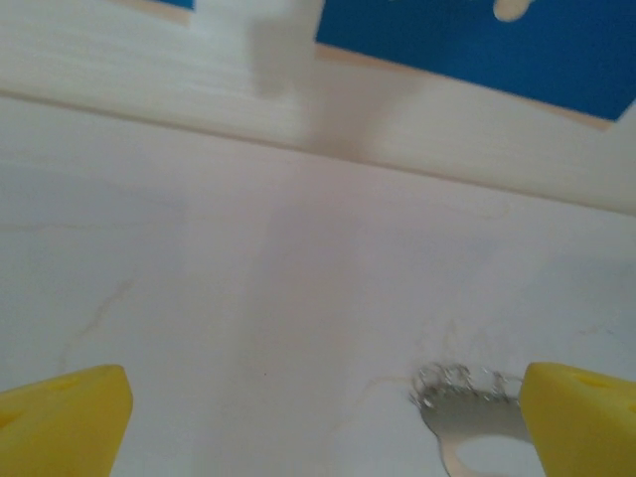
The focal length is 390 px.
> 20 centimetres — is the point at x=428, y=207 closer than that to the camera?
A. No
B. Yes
A
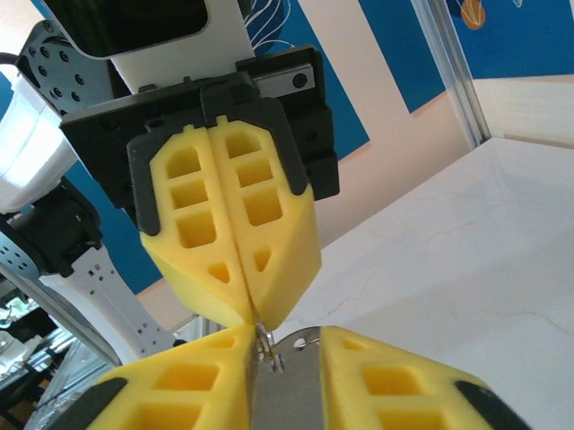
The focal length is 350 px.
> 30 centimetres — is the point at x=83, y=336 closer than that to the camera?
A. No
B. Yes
A
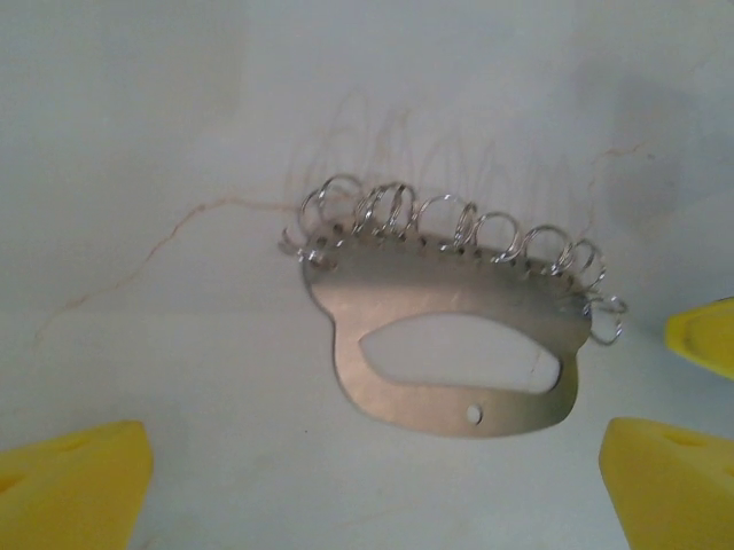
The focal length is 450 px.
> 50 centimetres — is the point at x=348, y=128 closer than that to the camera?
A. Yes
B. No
A
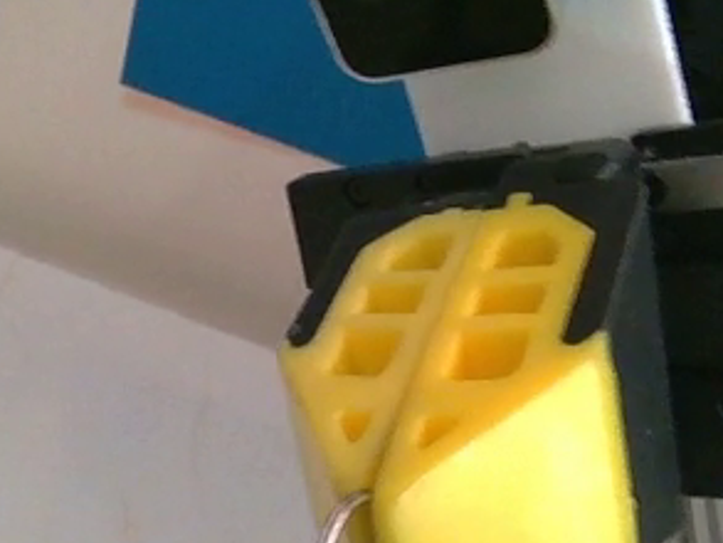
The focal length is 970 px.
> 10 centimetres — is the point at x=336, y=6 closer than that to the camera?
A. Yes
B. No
B
